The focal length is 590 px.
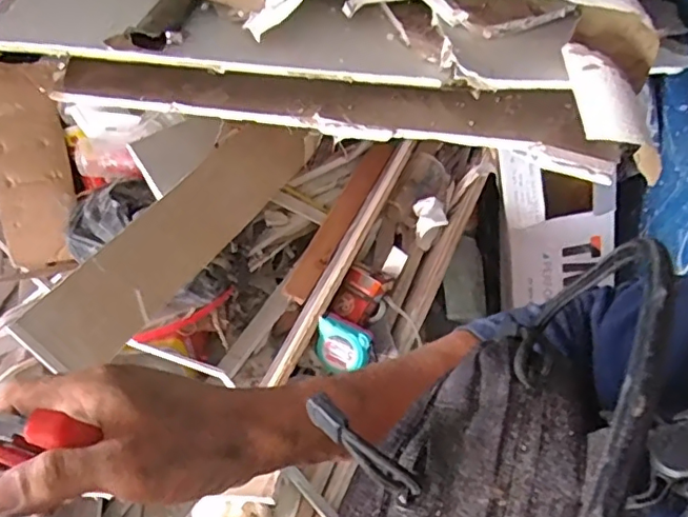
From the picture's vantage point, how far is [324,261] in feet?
3.035

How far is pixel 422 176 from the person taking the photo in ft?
2.968

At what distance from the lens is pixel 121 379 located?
0.282m

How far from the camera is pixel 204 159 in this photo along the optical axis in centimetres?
82.1

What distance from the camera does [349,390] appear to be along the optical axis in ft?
1.026

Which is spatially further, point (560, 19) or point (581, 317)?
point (560, 19)

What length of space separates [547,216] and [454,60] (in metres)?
0.321

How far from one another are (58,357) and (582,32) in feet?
2.311

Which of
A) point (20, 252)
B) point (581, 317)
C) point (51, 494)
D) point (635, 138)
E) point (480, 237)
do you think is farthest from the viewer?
point (480, 237)

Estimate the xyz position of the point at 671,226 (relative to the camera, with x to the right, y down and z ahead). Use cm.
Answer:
(48.3, -4.6, 88.2)

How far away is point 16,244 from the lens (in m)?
0.857

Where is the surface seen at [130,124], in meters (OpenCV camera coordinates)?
(-0.319, -0.200, 0.883)

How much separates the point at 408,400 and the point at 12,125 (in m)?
0.778

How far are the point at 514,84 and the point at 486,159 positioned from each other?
0.235m

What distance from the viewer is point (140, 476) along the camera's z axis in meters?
0.253

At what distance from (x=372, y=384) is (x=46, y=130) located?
0.754m

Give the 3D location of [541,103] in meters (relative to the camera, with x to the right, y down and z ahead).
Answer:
(0.248, -0.195, 0.751)

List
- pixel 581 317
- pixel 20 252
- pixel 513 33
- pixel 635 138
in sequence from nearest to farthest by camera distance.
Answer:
pixel 581 317 < pixel 635 138 < pixel 513 33 < pixel 20 252

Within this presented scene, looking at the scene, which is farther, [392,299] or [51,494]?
[392,299]

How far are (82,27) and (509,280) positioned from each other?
2.349ft

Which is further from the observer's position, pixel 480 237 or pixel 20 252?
pixel 480 237

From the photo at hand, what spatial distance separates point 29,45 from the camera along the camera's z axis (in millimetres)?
666

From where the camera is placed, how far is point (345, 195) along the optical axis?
102.1 cm
